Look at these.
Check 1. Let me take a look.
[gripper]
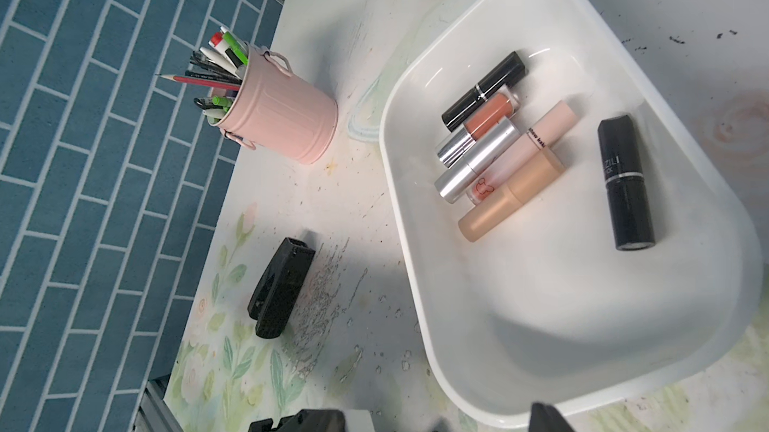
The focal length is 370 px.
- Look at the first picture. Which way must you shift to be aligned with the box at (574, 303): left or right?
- right
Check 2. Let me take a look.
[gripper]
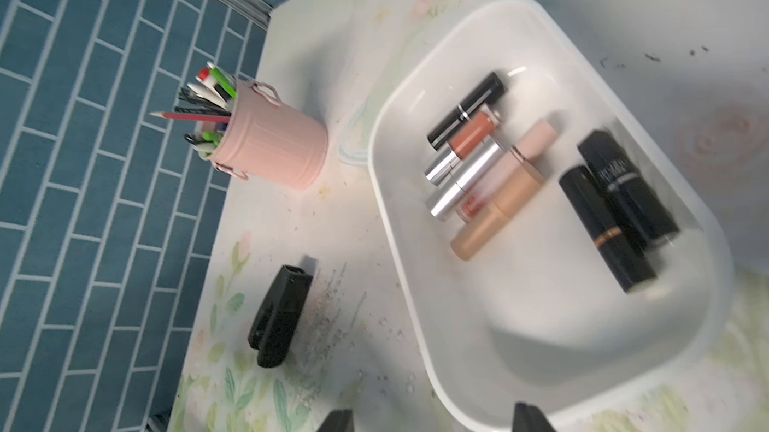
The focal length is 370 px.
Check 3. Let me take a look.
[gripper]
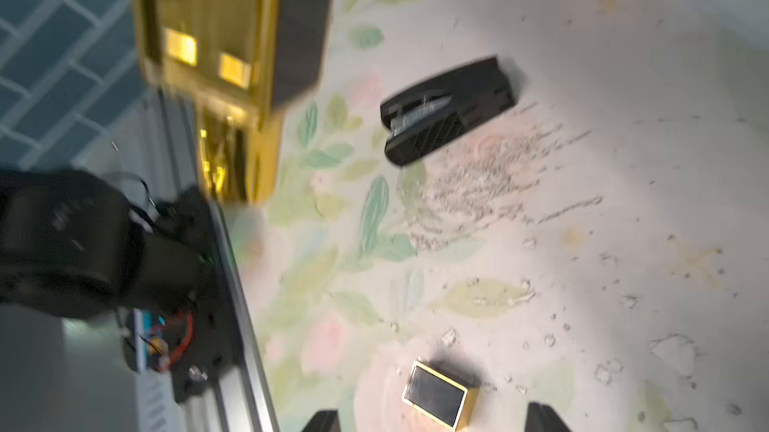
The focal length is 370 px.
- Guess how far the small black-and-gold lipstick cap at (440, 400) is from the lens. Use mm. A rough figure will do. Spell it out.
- two hundred thirteen millimetres
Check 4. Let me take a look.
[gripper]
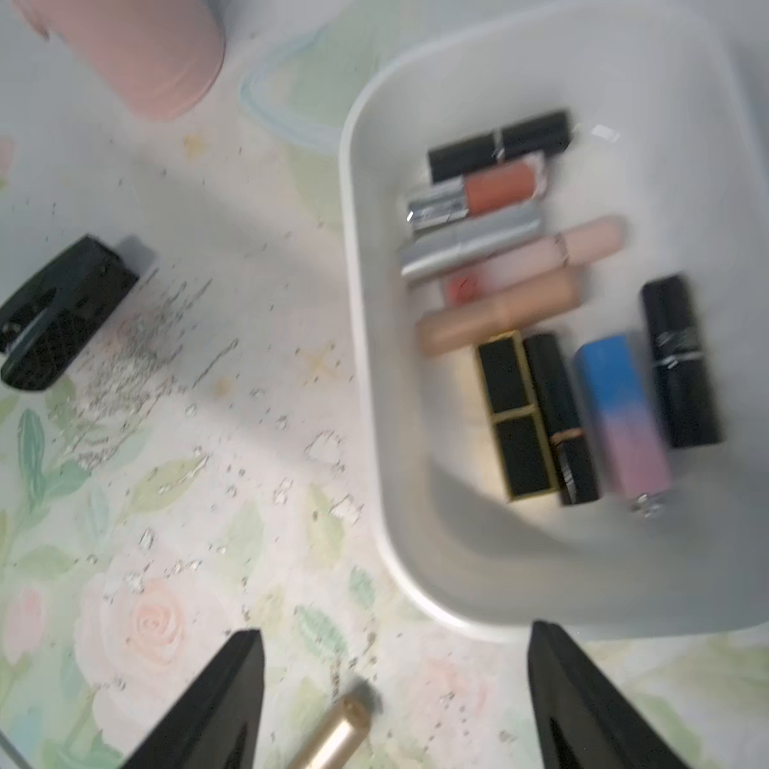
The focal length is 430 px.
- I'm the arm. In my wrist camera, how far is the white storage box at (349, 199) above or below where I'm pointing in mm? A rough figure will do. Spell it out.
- seventy-six millimetres up
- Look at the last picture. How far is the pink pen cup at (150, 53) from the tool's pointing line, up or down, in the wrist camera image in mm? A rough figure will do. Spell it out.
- one hundred fifty millimetres up
